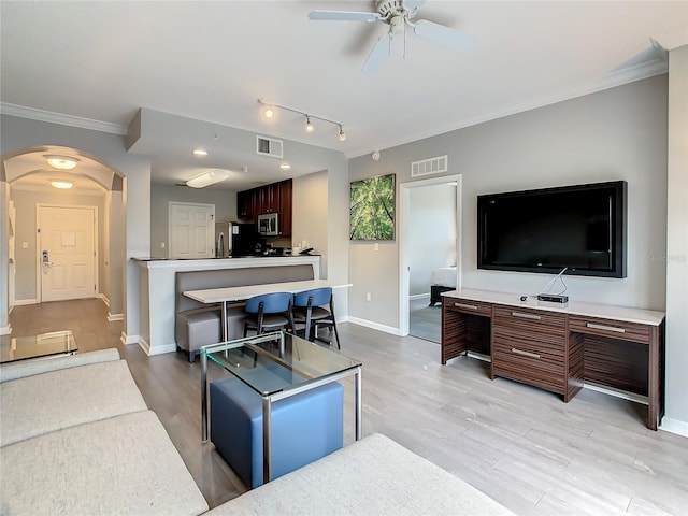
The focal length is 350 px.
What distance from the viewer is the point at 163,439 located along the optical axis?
1456 millimetres

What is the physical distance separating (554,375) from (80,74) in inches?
186

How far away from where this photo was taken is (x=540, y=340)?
3.04 m

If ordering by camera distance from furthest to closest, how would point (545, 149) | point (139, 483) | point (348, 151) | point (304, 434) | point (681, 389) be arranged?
point (348, 151) → point (545, 149) → point (681, 389) → point (304, 434) → point (139, 483)

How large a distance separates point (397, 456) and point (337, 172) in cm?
469

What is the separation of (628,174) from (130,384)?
13.0 feet

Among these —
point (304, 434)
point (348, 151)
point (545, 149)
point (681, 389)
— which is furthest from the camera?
point (348, 151)

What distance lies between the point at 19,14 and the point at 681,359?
4.89 metres

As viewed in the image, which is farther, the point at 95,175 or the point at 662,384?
the point at 95,175

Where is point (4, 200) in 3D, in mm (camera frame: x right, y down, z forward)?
(-4786, -812, 5000)

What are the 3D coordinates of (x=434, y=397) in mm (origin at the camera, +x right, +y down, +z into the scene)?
(776, 1189, 3027)

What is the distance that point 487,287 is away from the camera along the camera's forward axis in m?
3.94

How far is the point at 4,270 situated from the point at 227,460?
4.98 meters

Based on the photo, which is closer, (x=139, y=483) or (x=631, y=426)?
(x=139, y=483)

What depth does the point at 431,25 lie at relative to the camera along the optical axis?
2.02 meters

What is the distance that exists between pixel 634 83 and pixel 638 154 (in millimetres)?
579

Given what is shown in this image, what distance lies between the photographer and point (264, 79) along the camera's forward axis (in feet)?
10.0

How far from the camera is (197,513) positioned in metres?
1.06

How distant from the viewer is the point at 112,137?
4.27 meters

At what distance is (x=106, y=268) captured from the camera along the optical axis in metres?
7.42

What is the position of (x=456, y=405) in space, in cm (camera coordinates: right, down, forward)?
(91, 120, 287)

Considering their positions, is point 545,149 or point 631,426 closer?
point 631,426

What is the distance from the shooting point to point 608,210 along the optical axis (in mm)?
2932
